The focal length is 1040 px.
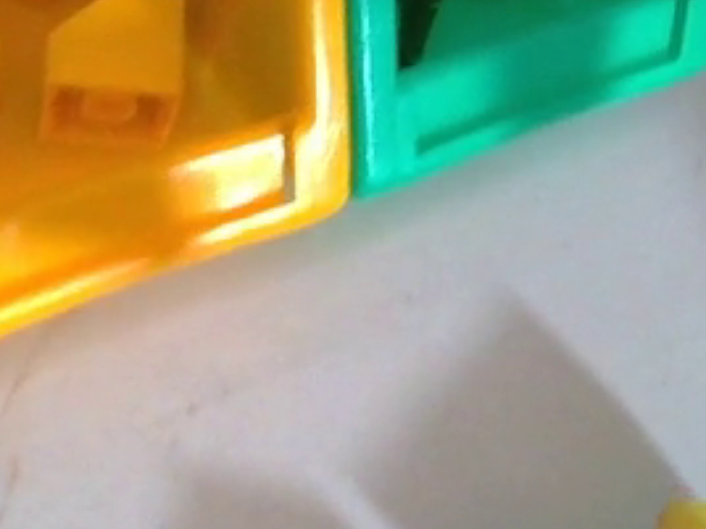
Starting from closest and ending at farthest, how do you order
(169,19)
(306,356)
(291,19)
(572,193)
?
(291,19) < (169,19) < (306,356) < (572,193)

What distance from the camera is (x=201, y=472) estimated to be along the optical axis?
24.5 centimetres

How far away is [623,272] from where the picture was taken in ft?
0.982

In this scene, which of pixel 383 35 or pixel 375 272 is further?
pixel 375 272

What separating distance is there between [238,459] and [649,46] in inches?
6.01

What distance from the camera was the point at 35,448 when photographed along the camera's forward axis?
0.235m

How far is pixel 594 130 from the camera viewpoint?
1.023ft

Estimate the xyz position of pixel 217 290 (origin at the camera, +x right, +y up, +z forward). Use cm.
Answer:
(-3.4, -0.6, 25.9)

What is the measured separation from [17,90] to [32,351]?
0.066 meters

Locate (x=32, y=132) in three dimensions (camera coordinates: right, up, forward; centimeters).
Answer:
(-7.9, 3.3, 25.0)

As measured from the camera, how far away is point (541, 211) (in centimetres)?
29.7

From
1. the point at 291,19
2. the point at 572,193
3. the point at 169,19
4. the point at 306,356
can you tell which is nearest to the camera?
the point at 291,19

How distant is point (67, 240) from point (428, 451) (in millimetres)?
108

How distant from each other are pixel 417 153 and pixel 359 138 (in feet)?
0.061

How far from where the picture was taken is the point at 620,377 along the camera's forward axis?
0.947ft

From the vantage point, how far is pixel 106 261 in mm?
217

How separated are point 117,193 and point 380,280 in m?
0.086

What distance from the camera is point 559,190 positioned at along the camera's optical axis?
30.1 centimetres

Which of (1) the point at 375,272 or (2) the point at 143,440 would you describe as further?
(1) the point at 375,272

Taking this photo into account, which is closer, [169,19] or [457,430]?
[169,19]

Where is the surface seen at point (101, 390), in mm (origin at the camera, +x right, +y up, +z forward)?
(-59, -30, 243)

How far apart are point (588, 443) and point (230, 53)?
0.137 metres

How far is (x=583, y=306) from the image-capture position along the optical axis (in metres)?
0.292
